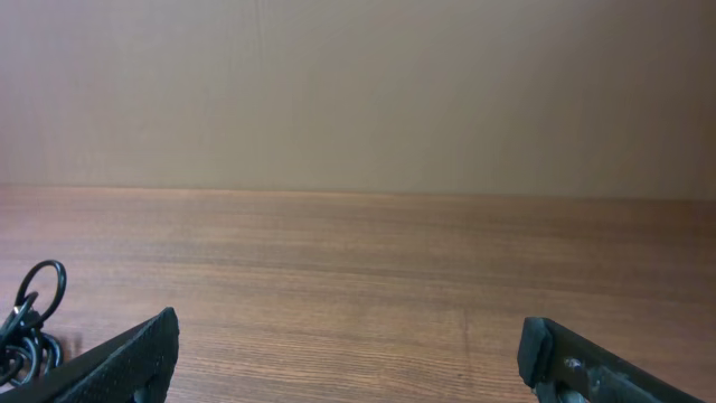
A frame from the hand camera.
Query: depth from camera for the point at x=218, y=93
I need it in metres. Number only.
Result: 0.594
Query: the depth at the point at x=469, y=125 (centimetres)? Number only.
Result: 57.0
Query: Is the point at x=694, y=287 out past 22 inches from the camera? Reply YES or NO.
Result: NO.
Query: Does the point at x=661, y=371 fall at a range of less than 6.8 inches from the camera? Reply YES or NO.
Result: NO.
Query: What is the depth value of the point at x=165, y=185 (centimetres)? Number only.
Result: 68.1
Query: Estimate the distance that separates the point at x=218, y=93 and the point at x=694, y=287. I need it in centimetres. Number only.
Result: 68.1
